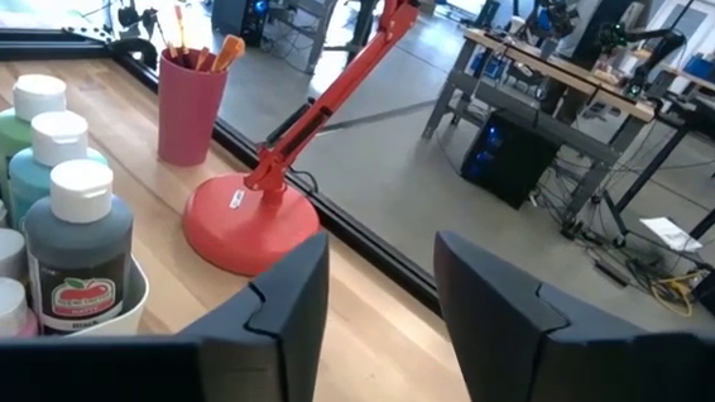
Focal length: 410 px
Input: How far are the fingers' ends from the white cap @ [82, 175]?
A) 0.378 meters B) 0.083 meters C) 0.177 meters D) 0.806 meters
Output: C) 0.177 meters
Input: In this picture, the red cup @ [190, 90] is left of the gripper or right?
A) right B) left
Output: B) left
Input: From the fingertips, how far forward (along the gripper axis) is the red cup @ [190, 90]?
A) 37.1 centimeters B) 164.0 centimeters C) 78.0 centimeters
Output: A) 37.1 centimeters
